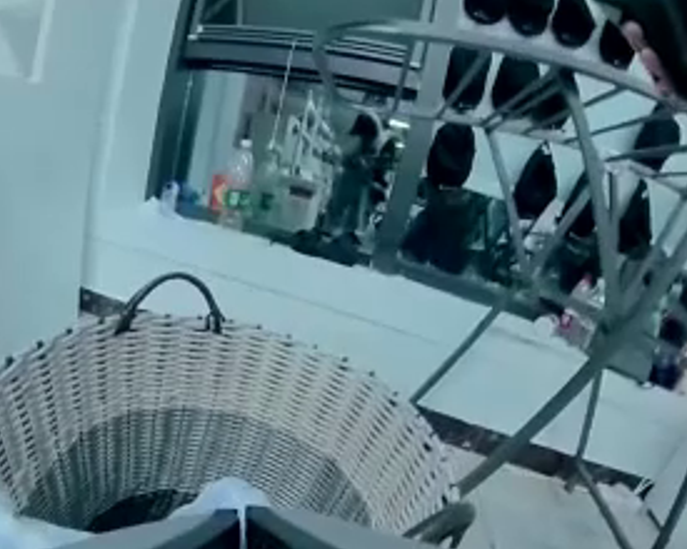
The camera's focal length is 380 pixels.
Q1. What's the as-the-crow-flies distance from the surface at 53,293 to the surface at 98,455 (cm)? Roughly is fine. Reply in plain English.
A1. They're about 89 centimeters apart.

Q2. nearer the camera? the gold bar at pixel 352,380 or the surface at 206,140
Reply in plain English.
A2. I don't see the gold bar anywhere in the frame.

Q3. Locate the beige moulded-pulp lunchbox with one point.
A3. I can't see the beige moulded-pulp lunchbox here.

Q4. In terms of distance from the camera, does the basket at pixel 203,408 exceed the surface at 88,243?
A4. nope

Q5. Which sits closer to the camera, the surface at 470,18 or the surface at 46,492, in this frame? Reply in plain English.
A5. Should be the surface at 46,492.

